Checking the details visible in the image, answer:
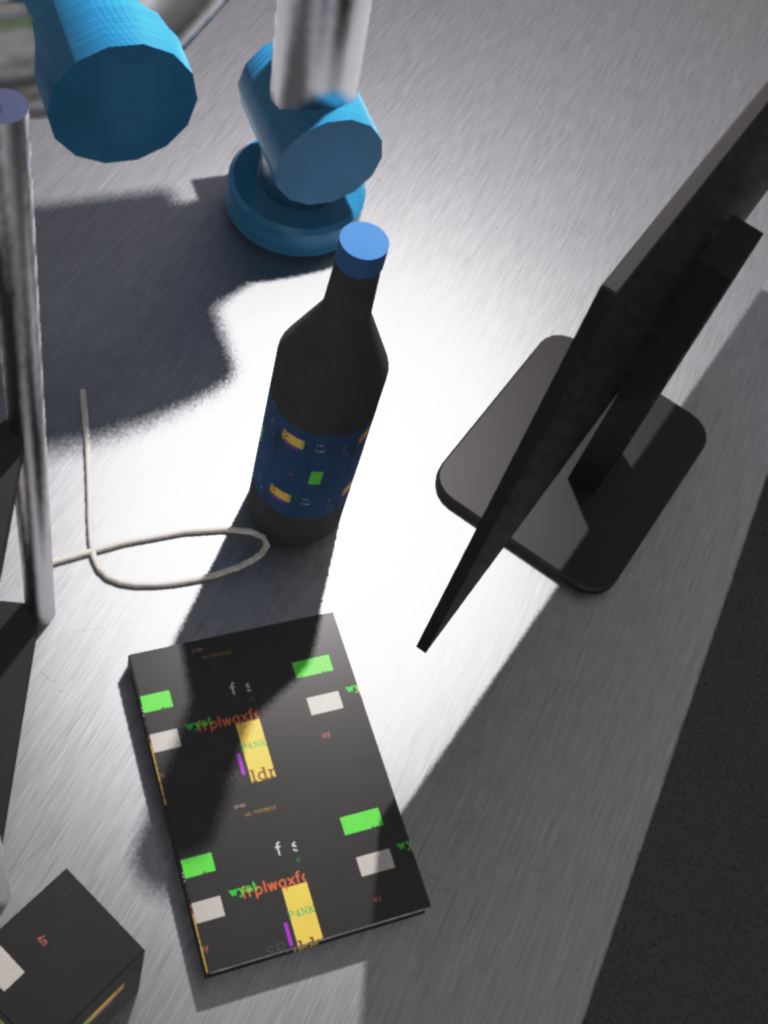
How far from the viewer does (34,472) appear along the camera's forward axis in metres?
0.738

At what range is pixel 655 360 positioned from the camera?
0.909m

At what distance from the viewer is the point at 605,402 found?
0.909 m

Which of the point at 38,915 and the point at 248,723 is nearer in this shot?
the point at 38,915

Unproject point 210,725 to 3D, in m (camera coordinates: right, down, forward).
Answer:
(-0.119, 0.147, 0.875)

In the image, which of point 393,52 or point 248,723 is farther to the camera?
point 393,52

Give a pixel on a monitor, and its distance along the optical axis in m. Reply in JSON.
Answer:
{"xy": [597, 366], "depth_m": 0.658}

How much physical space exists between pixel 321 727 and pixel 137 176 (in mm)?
550

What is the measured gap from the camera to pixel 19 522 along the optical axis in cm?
79.0

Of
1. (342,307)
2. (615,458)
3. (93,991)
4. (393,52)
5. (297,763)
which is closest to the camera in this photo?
(93,991)

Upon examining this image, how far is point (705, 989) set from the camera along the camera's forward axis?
1.608 metres

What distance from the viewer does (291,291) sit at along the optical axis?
111.2 cm

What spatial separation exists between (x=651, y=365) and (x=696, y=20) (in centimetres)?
70.0

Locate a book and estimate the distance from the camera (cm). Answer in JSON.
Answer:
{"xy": [273, 792], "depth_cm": 86.0}

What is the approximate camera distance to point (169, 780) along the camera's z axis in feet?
2.789

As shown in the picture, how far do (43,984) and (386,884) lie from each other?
0.815 feet

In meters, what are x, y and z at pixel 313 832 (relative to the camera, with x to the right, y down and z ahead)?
(-0.047, 0.215, 0.851)

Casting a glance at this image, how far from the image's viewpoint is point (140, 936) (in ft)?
2.671

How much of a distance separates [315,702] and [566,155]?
2.162 feet
